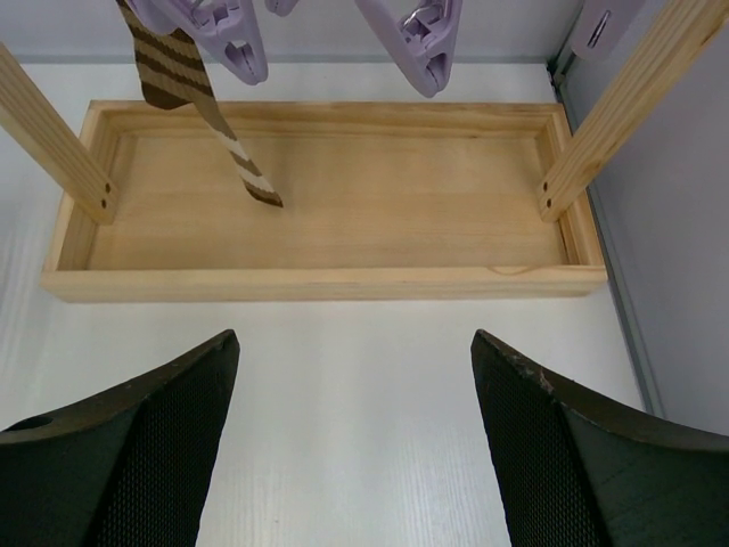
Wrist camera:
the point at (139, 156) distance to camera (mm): 546
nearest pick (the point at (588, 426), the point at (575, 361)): point at (588, 426)
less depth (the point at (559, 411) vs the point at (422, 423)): point at (559, 411)
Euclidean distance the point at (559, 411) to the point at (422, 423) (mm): 372
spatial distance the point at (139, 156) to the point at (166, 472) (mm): 543
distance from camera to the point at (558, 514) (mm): 87
